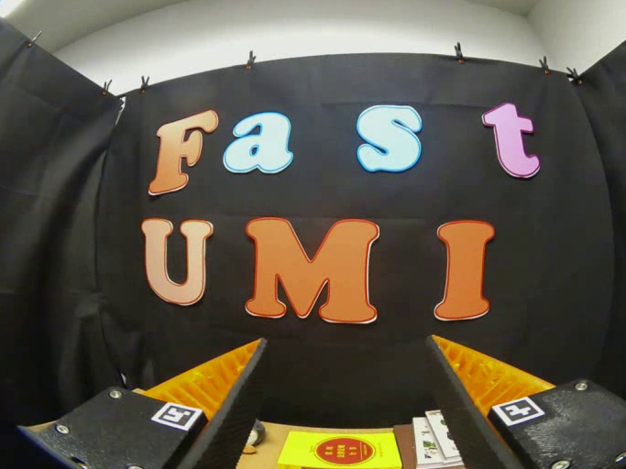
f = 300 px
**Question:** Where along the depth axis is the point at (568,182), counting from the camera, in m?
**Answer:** 0.656 meters.

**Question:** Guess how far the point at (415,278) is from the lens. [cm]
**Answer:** 72.5 centimeters.

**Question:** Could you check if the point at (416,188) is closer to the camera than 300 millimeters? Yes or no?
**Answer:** No.

